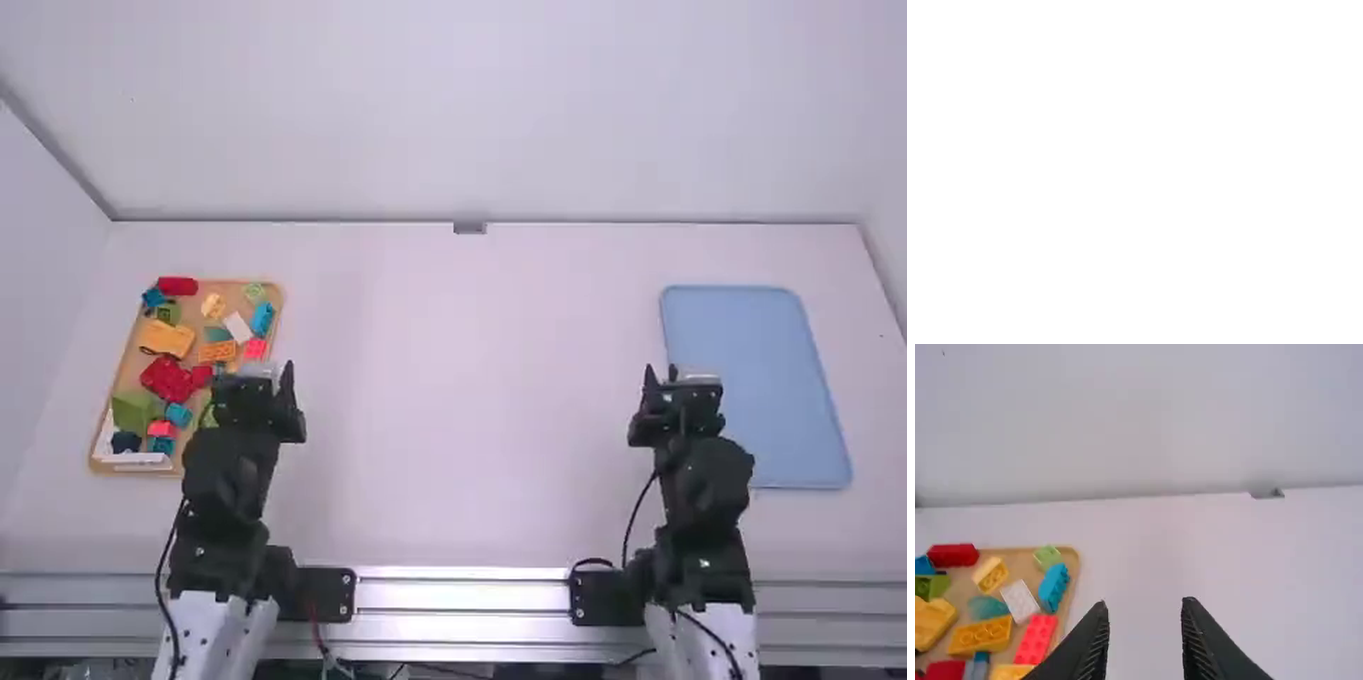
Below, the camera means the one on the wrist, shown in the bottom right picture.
Q: Camera-to-white brick at (x=1021, y=601) range? Roughly is fine. Say it as you would aloud.
A: fourteen inches
Q: Say how far the white brick at (x=1021, y=601) is from the studded brick at (x=981, y=635). Roughly is fine. Say it as you would aloud.
A: two inches
Q: What is the distance between the camera and the teal brick at (x=1054, y=586)? Roughly is fine. Say it as you would aloud.
A: fourteen inches
